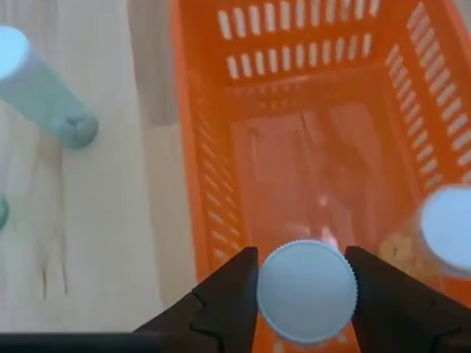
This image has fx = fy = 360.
**Question:** To point the jaws dead-on at the orange basket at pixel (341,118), how much should they move horizontally and vertically in the gripper's own frame?
**Answer:** right: 1.1 inches / up: 1.1 inches

**Question:** Distance from the jaw tips to the orange basket along the approach axis?
**Answer:** about 3.8 inches

**Question:** Estimate the straight-line distance from the gripper tips to the cap at pixel (307,286).
**Answer:** about 0.8 inches

